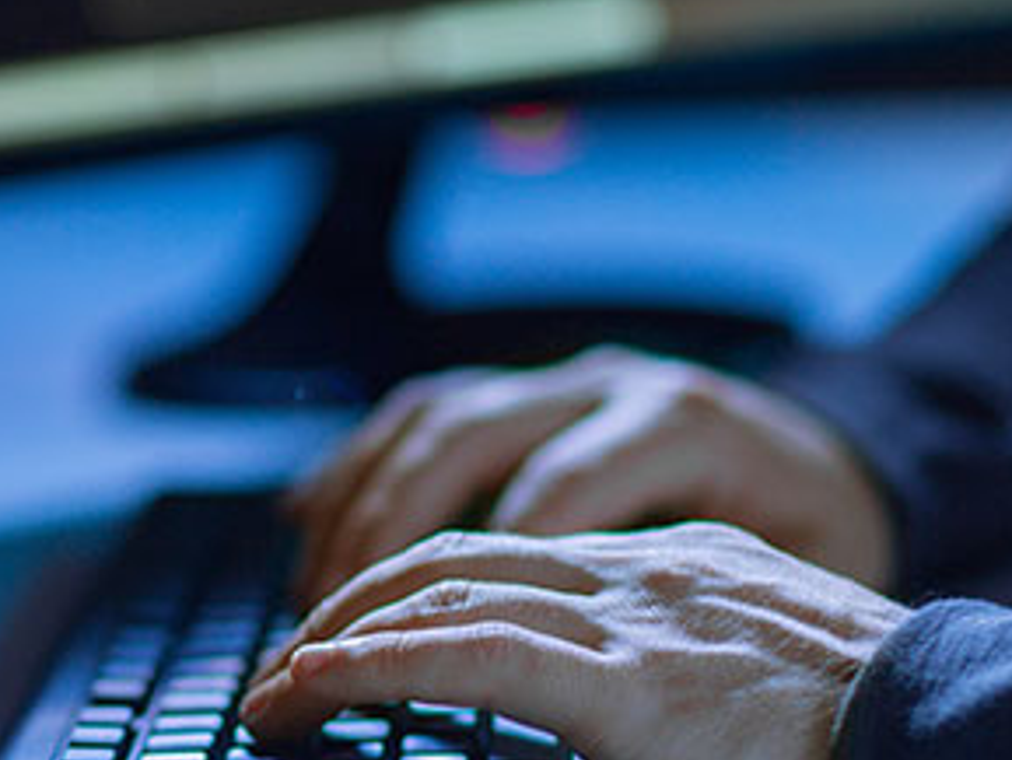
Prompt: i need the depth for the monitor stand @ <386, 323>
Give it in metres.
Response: It's roughly 1.279 metres from the lens.

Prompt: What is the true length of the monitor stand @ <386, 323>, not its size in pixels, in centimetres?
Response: Somewhere around 22.5 centimetres.

